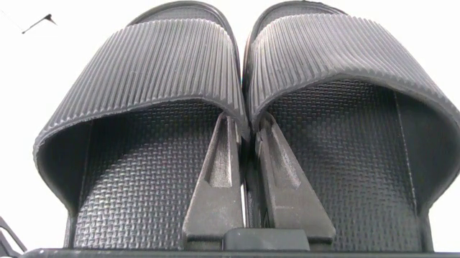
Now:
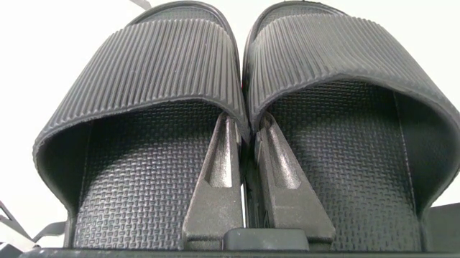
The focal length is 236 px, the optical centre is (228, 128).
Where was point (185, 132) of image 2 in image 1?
moved
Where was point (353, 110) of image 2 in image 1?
moved
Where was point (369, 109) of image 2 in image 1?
moved
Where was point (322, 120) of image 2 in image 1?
moved
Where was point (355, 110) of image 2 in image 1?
moved
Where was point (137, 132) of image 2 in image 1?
moved
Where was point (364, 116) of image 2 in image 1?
moved
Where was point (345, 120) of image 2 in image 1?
moved
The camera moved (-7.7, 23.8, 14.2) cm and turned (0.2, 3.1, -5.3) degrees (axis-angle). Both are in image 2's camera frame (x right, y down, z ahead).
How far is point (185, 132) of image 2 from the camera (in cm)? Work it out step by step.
In image 1: it moved, so can't triangulate
Depth ≈ 12.9 cm
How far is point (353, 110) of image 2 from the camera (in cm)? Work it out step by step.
In image 1: it moved, so can't triangulate
Depth ≈ 13.0 cm
